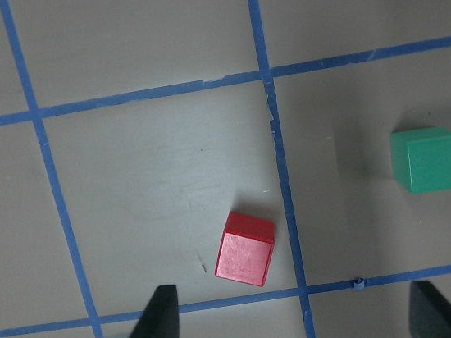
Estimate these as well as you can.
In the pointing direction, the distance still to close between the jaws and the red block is 19 cm.
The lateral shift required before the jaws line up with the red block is 3 cm left.
